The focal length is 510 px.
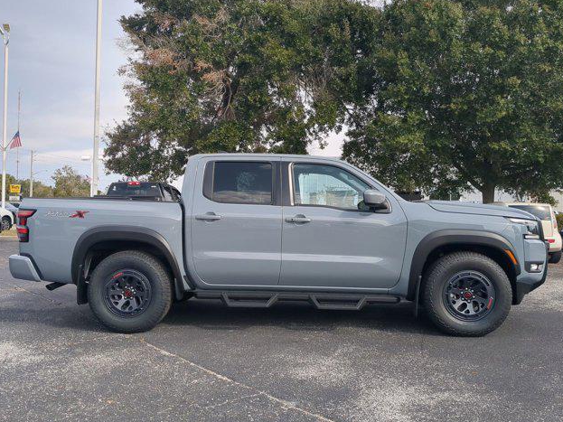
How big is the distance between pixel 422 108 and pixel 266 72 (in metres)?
5.53

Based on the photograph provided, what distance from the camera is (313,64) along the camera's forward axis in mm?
18430

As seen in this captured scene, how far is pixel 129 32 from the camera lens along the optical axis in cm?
2361

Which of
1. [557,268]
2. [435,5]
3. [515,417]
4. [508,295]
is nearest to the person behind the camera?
[515,417]

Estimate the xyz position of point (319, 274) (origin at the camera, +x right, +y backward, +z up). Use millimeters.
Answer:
(393, -5226, -655)

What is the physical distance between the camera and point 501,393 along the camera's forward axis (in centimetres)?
375

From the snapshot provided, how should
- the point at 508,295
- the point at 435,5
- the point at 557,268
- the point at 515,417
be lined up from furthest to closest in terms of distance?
the point at 435,5
the point at 557,268
the point at 508,295
the point at 515,417

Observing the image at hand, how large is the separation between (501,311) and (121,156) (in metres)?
24.5

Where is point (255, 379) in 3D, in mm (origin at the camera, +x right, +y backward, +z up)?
(-208, -3998, -1331)

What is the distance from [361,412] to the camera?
3.38 metres

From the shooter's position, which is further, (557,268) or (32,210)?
(557,268)

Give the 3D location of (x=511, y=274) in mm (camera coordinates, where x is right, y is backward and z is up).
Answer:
(2447, -5346, -672)

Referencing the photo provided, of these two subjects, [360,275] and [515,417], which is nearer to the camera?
[515,417]

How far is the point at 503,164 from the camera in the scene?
64.8 feet

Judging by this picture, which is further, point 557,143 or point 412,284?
point 557,143

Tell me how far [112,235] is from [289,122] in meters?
13.5

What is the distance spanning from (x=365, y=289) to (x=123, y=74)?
734 inches

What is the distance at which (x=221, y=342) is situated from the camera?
502 cm

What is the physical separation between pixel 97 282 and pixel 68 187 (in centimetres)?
7460

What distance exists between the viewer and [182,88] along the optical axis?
1778 cm

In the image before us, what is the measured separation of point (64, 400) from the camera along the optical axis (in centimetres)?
355

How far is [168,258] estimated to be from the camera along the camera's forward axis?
206 inches

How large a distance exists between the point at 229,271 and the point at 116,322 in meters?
1.29
